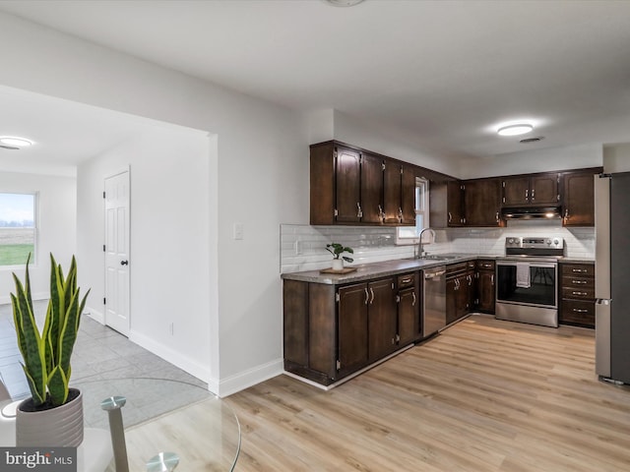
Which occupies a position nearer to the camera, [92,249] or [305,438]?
[305,438]

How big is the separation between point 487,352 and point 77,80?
431 centimetres

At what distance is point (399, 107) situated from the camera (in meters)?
3.51

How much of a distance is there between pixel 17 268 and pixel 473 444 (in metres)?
7.94

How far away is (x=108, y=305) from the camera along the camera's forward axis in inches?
197

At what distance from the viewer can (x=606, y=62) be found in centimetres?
259

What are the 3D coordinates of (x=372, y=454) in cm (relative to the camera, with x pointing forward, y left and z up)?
(212, -34, -128)

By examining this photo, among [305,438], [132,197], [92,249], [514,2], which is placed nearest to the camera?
[514,2]

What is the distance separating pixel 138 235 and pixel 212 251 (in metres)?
1.76

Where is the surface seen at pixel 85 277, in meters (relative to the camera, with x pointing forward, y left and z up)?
(5.75, 3.64, -0.66)

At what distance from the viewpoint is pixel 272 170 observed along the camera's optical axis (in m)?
3.32

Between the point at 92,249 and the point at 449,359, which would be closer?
the point at 449,359

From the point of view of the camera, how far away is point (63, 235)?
7359 millimetres

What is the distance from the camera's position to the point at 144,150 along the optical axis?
4113 millimetres

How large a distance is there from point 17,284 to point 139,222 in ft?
11.3

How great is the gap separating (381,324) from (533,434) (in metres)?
1.45

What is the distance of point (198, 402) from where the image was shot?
5.74ft

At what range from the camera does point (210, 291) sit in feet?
9.81

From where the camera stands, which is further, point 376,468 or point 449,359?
point 449,359

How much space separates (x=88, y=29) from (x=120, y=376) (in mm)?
2793

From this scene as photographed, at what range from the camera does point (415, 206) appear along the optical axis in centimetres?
511

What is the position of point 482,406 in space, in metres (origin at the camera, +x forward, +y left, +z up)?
(2.70, -1.25, -1.27)

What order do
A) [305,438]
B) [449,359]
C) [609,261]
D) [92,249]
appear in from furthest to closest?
1. [92,249]
2. [449,359]
3. [609,261]
4. [305,438]
